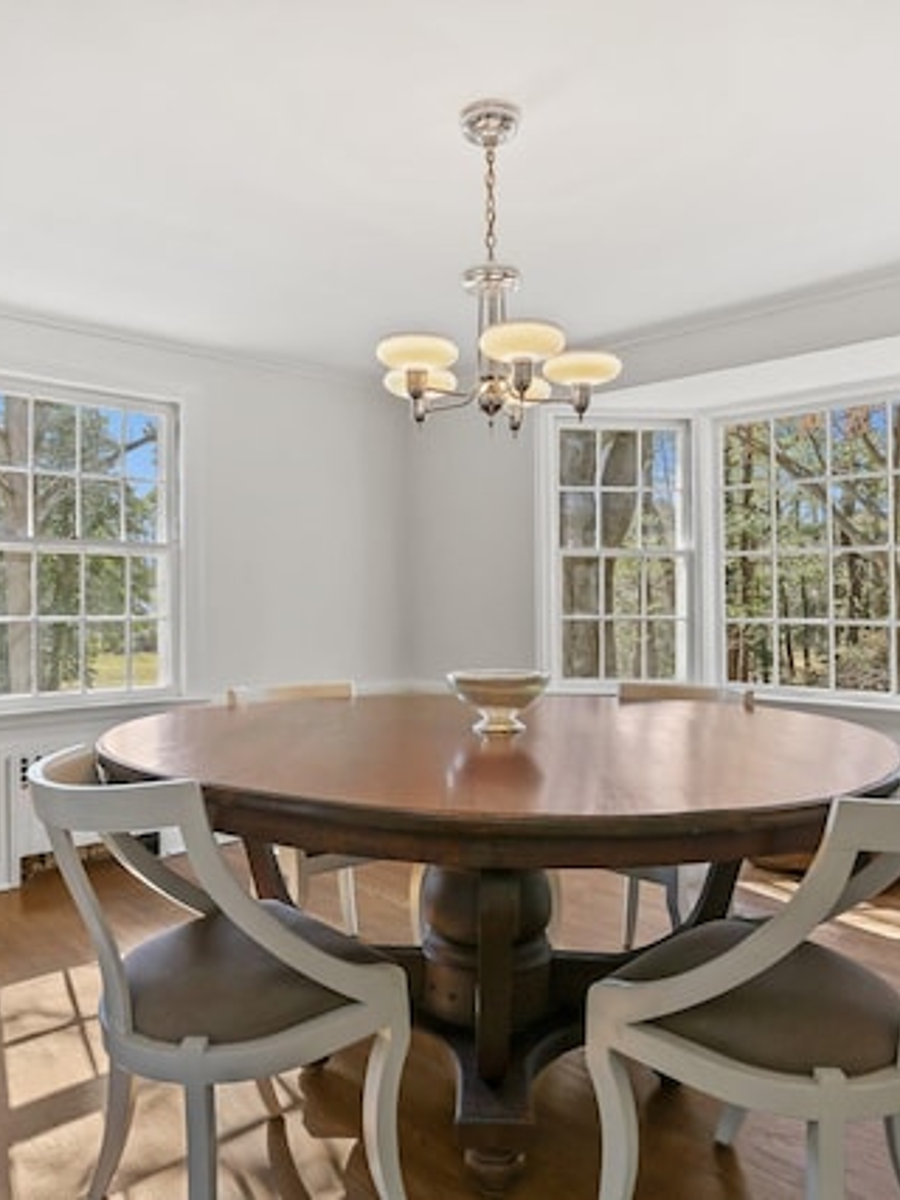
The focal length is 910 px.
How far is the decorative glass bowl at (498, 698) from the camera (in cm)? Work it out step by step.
Opposite edges: (448, 681), (548, 681)
True size: about 23.3 cm
Size in pixels = 548 - 448 = 100 px
Depth = focal length * true size / size in pixels = 910 * 23.3 / 100 = 212.0 cm
